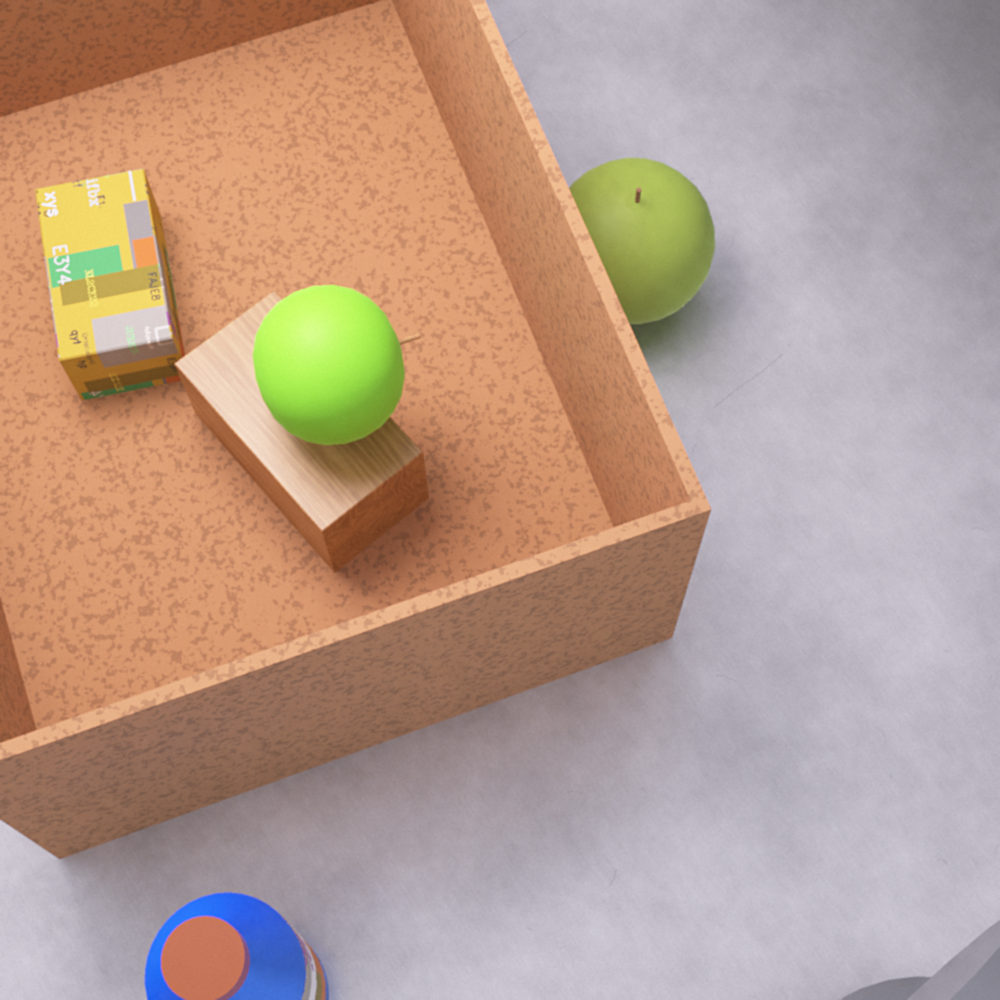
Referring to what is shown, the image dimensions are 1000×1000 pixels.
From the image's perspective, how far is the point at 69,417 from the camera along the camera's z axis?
843 mm

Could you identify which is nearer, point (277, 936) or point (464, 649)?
point (277, 936)

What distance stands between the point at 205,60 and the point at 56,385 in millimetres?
205

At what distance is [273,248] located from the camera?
2.879 ft

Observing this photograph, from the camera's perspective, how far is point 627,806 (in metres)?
0.773

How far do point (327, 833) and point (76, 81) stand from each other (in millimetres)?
425

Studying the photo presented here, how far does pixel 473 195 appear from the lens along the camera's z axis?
88.8 centimetres

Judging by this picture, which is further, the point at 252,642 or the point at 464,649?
the point at 252,642

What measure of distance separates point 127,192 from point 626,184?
0.246 meters

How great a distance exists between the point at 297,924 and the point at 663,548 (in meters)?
0.246

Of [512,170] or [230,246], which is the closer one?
[512,170]

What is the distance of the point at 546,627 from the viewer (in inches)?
27.93

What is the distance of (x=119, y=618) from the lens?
80.5cm

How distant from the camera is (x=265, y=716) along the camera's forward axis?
680 millimetres

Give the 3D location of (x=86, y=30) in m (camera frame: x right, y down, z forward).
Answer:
(-0.213, -0.242, 0.871)

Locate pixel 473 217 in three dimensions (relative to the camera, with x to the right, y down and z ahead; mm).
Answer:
(-14, -148, 883)

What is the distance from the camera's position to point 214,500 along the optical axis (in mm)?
826
